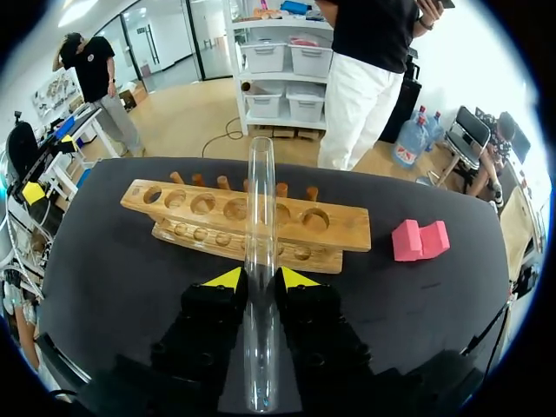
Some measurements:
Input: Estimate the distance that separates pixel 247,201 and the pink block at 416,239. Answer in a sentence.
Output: Pixel 247,201 and the pink block at 416,239 are 0.200 meters apart.
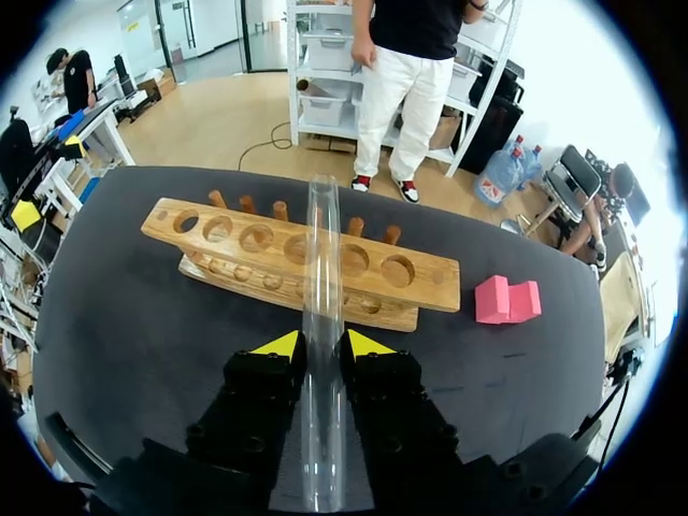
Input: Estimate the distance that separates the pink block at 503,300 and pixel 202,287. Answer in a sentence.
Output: The pink block at 503,300 and pixel 202,287 are 0.307 meters apart.
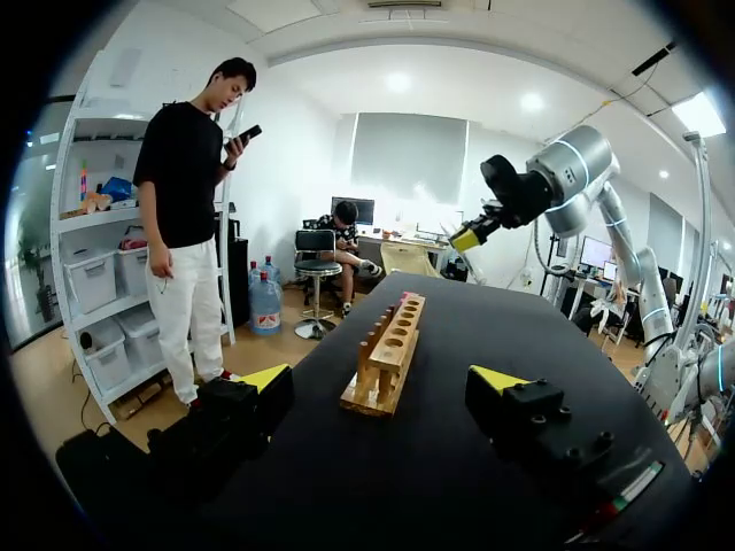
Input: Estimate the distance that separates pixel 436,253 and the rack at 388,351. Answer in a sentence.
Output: Pixel 436,253 and the rack at 388,351 are 2.278 meters apart.
